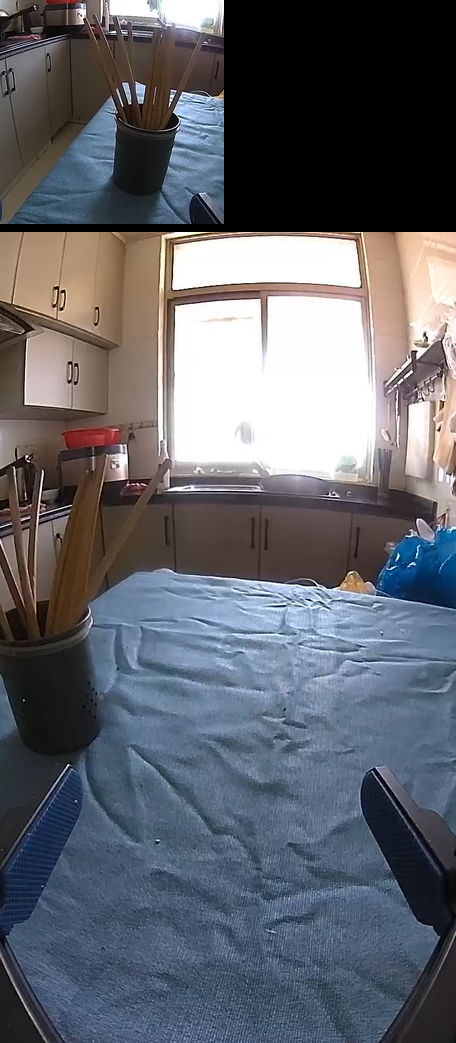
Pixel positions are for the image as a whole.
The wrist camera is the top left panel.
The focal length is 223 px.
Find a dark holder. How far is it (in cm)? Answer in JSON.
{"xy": [145, 154], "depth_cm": 24.8}
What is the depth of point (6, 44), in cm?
111.4
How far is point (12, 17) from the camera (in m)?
1.08
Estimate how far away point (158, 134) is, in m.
0.24
